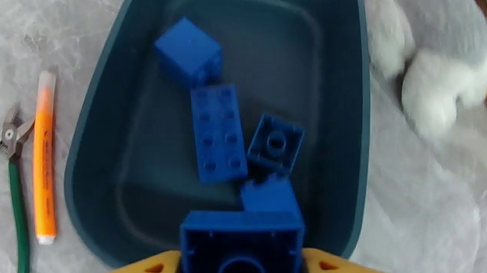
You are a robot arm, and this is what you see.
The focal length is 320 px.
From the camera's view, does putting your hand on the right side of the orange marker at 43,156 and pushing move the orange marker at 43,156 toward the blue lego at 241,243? no
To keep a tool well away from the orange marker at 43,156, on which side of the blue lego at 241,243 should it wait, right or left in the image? right
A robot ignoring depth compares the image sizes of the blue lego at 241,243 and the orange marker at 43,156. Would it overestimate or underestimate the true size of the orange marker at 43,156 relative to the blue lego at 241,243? underestimate
